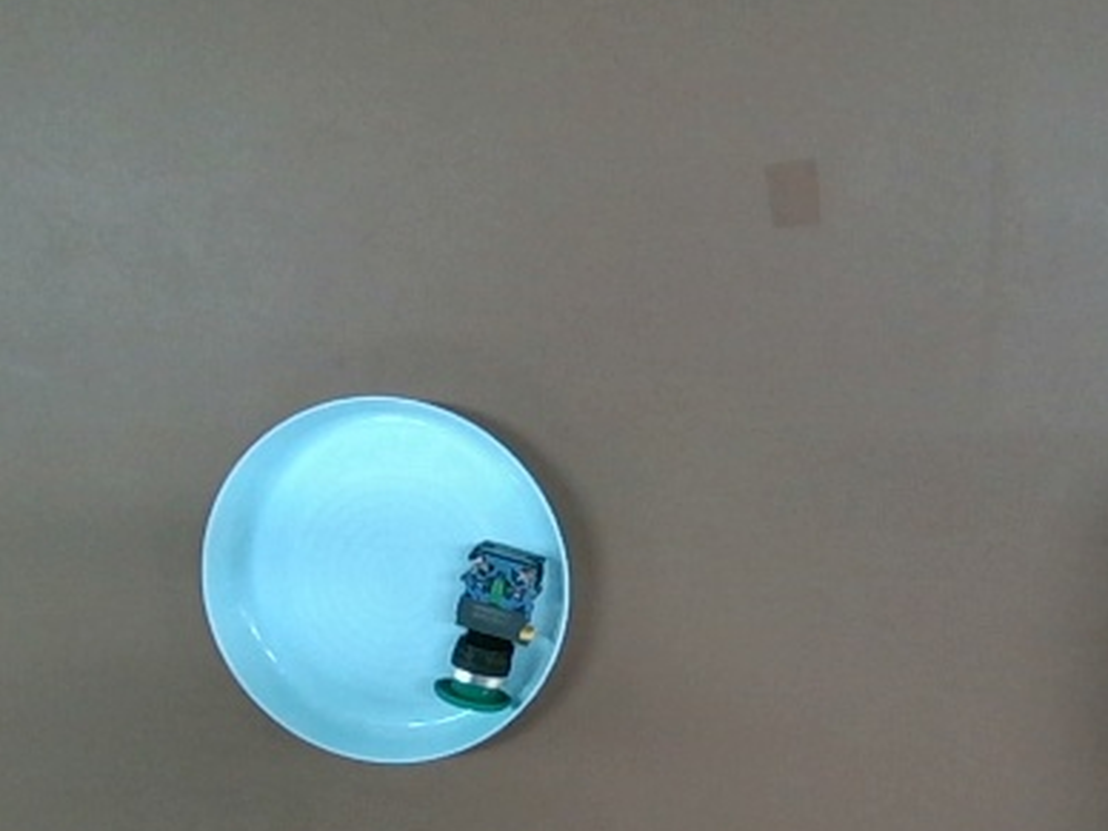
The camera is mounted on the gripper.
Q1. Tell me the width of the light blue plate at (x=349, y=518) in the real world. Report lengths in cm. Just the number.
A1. 18.1

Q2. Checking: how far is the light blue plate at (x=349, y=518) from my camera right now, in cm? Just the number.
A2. 55.7

